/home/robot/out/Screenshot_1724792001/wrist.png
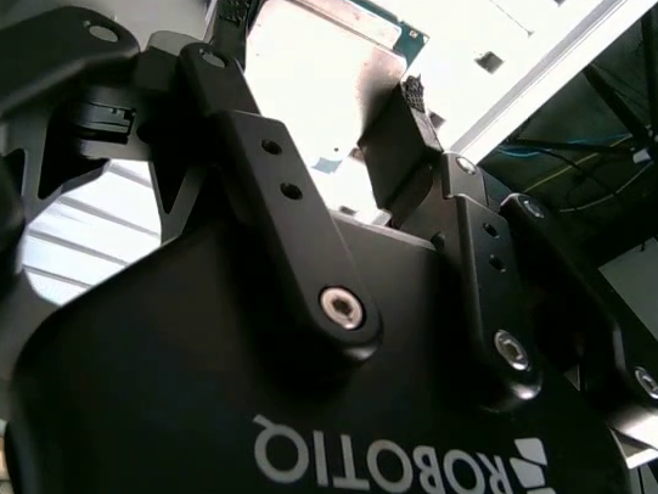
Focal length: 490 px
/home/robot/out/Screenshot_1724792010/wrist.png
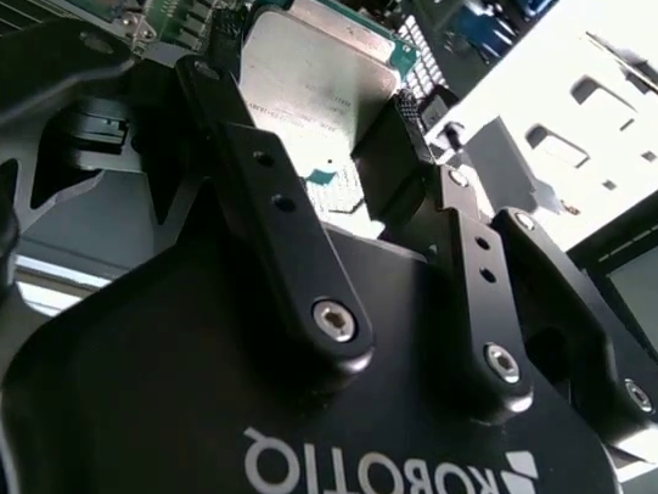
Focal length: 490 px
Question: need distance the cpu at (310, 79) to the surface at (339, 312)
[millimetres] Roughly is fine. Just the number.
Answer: 97

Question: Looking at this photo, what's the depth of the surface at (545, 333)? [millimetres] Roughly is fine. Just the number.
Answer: 115

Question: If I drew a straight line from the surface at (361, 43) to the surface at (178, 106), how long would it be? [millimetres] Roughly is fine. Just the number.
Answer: 67

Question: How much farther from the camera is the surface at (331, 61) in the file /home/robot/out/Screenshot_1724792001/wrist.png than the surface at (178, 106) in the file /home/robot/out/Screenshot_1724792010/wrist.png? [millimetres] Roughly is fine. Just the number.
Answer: 41

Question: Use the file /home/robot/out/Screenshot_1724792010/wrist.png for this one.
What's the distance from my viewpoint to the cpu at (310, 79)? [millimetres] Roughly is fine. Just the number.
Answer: 147

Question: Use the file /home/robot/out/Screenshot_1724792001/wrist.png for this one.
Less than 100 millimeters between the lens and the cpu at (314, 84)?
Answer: no

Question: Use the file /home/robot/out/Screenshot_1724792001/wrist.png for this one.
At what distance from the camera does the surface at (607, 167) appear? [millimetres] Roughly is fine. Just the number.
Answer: 1362

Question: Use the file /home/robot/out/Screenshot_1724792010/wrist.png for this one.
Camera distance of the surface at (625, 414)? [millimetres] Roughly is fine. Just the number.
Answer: 92

